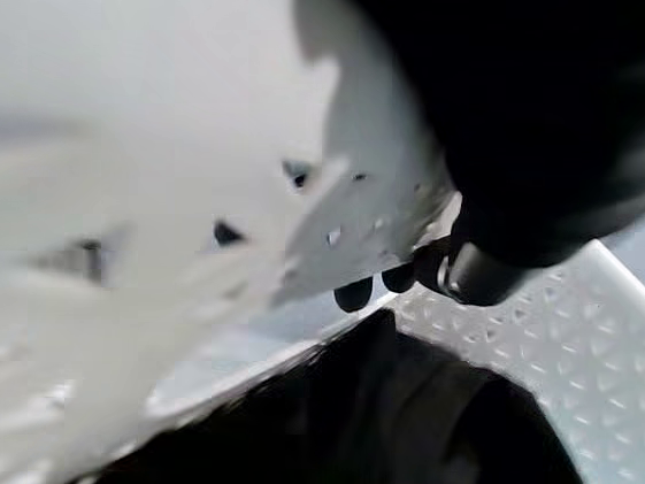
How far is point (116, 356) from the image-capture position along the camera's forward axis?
6.8 cm

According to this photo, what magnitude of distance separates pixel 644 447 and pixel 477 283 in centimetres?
15.9

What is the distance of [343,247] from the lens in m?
0.085

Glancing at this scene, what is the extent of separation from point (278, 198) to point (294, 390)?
0.094m

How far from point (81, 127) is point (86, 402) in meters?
0.061

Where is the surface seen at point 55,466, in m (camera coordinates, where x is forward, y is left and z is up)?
(0.082, 0.061, -0.052)

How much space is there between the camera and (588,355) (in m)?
0.169

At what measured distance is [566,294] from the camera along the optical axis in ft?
0.561

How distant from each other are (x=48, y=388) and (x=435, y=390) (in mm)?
118

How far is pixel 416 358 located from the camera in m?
0.147

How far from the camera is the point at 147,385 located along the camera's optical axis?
0.083 meters

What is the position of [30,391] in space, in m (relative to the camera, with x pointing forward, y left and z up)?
(0.060, 0.049, -0.025)

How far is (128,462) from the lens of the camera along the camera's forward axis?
0.336 ft

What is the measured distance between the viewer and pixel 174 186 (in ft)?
0.162

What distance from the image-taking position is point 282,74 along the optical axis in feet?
0.155

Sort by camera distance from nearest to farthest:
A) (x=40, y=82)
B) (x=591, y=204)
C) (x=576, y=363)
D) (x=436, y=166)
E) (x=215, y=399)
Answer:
(x=40, y=82) < (x=591, y=204) < (x=436, y=166) < (x=215, y=399) < (x=576, y=363)

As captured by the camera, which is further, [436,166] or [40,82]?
[436,166]

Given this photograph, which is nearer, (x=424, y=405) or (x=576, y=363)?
(x=424, y=405)

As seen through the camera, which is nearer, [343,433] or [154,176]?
[154,176]

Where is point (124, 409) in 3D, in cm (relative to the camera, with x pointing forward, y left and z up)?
(8.5, 4.6, -4.0)

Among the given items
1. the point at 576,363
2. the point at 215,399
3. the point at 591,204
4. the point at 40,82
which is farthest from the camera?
the point at 576,363
